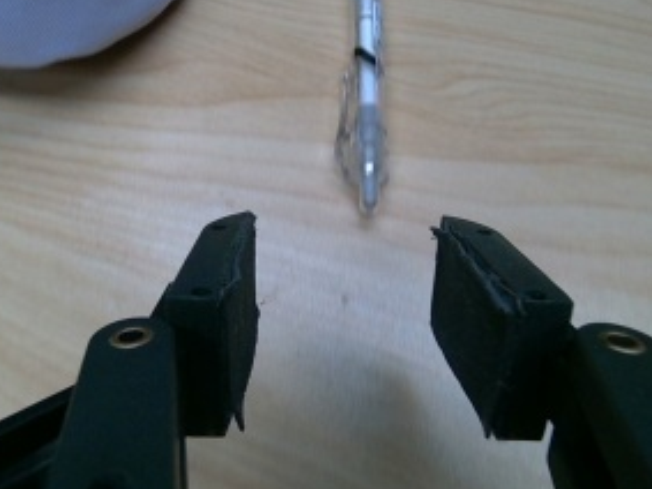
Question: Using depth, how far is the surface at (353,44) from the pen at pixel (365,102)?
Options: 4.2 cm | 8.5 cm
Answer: 4.2 cm

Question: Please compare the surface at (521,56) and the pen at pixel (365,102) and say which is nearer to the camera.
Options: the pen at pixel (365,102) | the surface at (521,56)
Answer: the pen at pixel (365,102)

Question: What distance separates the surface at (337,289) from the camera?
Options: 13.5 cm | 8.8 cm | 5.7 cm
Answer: 13.5 cm

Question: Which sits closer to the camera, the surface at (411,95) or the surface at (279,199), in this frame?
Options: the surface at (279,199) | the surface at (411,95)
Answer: the surface at (279,199)

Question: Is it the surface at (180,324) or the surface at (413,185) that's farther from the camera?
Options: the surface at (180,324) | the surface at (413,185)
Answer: the surface at (413,185)

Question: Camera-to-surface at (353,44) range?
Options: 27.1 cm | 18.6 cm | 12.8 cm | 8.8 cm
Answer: 18.6 cm

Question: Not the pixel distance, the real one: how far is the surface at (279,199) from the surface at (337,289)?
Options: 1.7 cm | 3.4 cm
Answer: 3.4 cm

